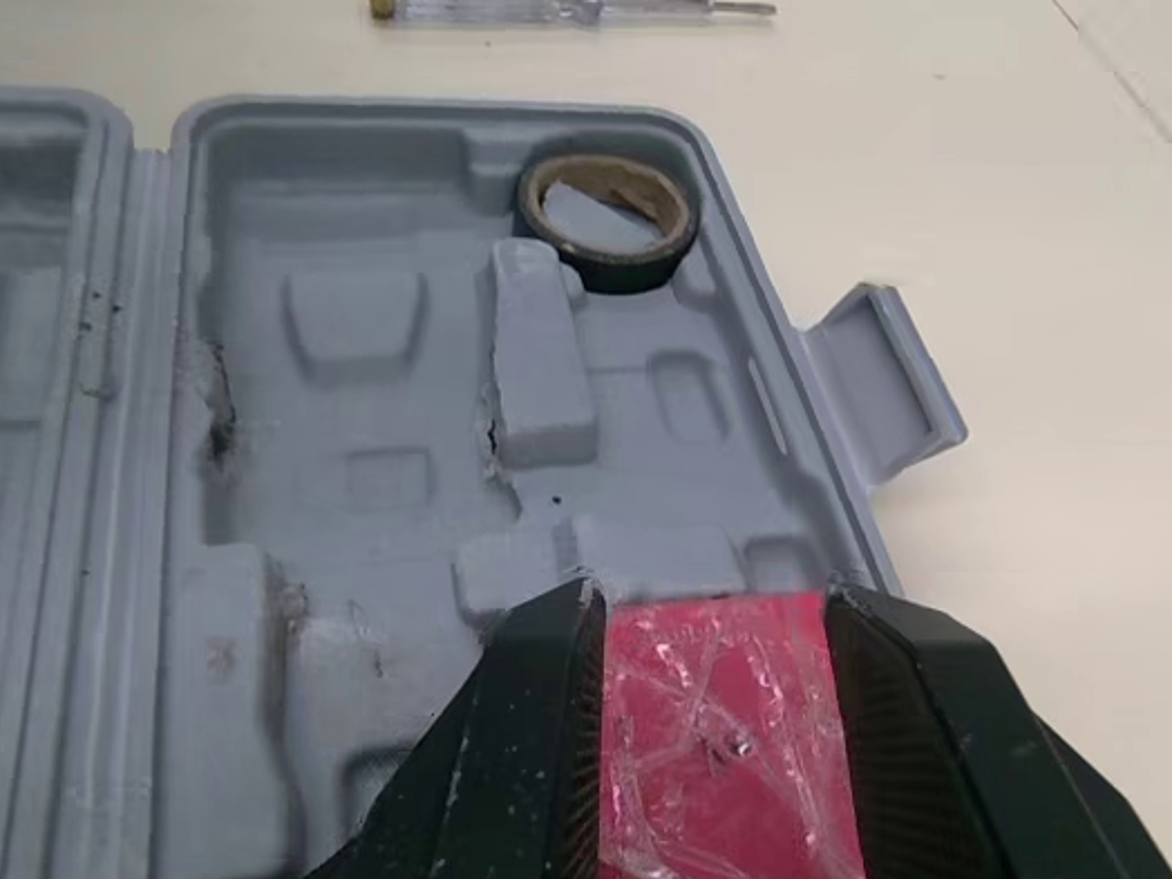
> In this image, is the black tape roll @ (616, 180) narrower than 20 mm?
No
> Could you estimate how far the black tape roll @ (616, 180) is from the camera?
21.0 cm
